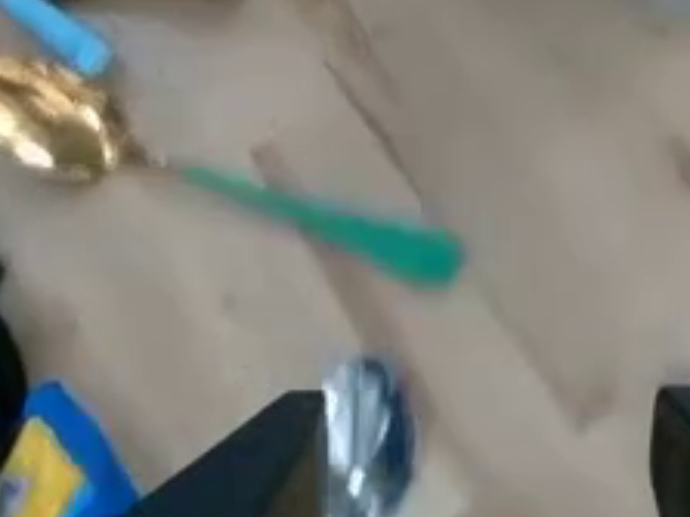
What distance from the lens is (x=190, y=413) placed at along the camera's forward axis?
0.370 meters

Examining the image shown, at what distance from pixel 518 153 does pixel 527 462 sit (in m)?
0.109

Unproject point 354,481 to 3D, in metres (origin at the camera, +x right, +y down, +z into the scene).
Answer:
(0.004, 0.076, 0.342)

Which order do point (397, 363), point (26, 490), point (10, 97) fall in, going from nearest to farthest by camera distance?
point (26, 490), point (397, 363), point (10, 97)

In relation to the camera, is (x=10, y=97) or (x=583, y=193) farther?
(x=10, y=97)

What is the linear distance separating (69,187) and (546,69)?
18.9 centimetres

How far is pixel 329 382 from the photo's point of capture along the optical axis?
0.353 m

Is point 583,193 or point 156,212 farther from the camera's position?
point 156,212

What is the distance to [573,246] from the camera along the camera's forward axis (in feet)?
1.143

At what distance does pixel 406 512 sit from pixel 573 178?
0.427ft

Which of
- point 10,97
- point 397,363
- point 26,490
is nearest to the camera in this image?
point 26,490

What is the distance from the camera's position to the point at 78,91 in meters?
0.390

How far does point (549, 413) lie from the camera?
1.109 feet

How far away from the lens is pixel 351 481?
342 millimetres

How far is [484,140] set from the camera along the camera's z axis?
365mm

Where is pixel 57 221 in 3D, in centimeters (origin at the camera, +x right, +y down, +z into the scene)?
(-11.1, -1.4, 40.1)

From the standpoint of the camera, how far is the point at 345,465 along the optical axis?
0.343 metres

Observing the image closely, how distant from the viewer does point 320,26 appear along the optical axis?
0.391 meters

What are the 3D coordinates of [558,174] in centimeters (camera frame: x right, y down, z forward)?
(7.6, -3.0, 35.5)

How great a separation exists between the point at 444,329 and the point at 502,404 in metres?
0.033

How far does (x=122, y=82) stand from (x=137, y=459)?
0.484 ft

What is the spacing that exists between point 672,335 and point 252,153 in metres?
0.168

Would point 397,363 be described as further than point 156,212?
No
